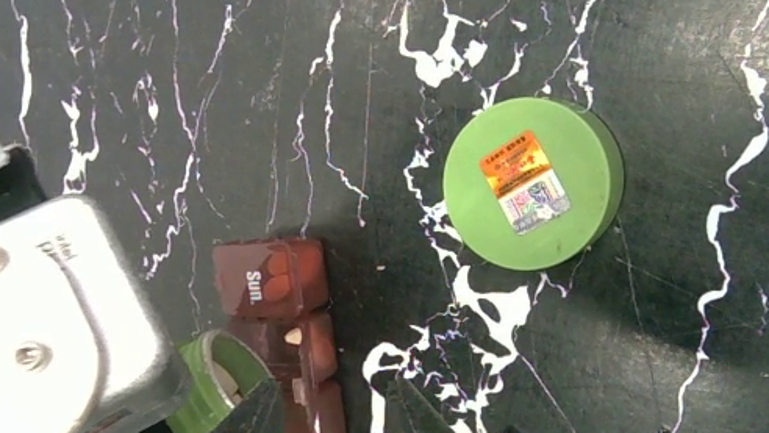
The scene depth at the organizer @ column 278, row 339 is twenty-six centimetres.
To line up with the organizer @ column 278, row 339, the gripper must shift left.
